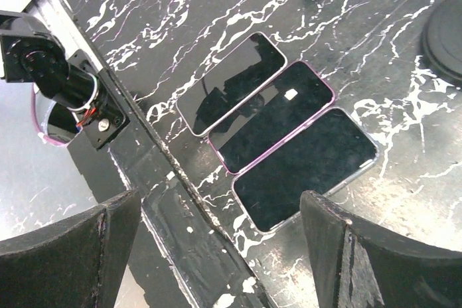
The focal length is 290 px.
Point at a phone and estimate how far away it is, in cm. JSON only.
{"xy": [253, 63], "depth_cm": 35.9}
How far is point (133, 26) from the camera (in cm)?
47.1
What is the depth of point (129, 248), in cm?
13.6
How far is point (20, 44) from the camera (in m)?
0.330
